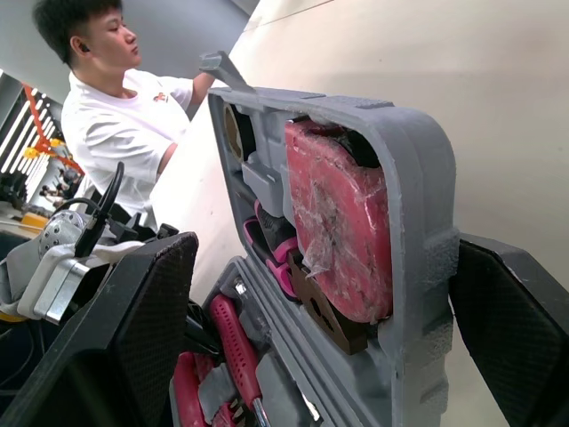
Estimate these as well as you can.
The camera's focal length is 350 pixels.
Seen from the camera, the white shirt at column 124, row 116 lies further off than the surface at column 435, row 336 by about 87.1 cm.
Seen from the camera, the surface at column 255, row 304 lies further off than the tape measure at column 343, row 223 by about 15.3 cm.
Seen from the camera, the surface at column 247, row 394 lies further off than the surface at column 276, row 190 by about 4.4 cm.
